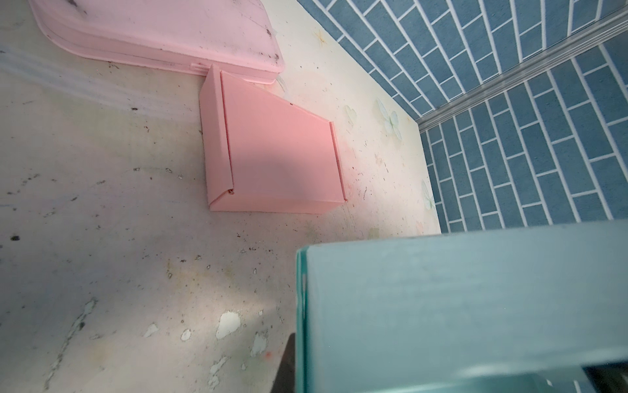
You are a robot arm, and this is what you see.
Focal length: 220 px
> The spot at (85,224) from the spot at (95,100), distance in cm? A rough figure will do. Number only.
9
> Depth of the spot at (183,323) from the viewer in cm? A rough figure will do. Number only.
16
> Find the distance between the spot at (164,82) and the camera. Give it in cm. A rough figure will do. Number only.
19
